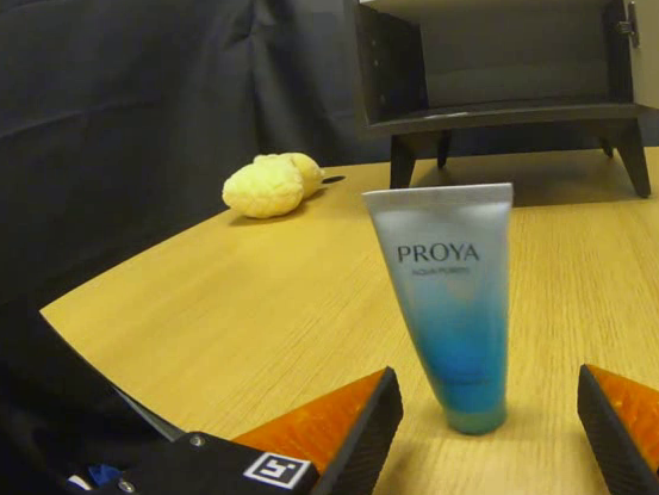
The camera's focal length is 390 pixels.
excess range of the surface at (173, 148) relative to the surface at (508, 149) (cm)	22
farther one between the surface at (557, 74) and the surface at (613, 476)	surface at (557, 74)
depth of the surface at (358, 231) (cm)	47
